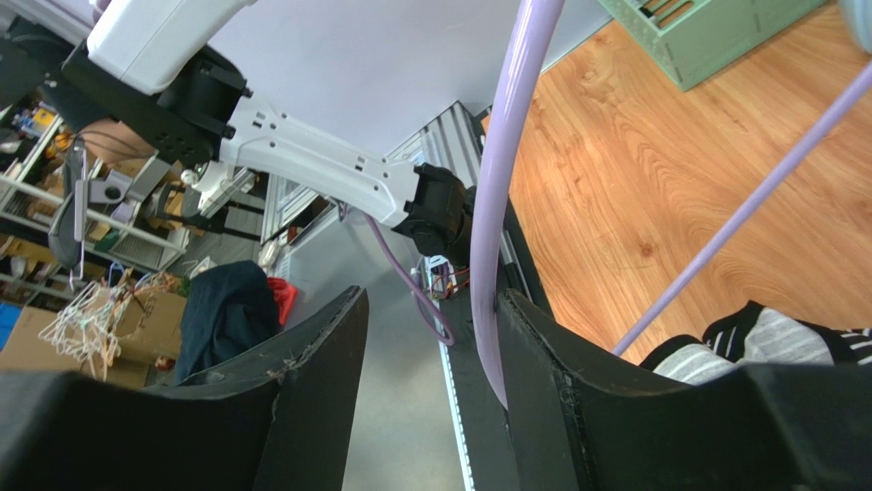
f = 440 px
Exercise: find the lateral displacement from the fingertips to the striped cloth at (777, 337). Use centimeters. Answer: 25.0 centimeters right.
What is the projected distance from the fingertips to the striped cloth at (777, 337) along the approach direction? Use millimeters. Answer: 65 millimeters.
